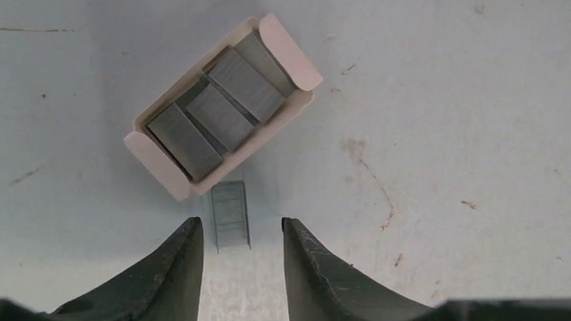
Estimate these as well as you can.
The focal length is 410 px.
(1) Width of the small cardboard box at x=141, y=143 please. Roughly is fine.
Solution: about 4 centimetres
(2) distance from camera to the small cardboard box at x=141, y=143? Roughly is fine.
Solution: about 14 centimetres
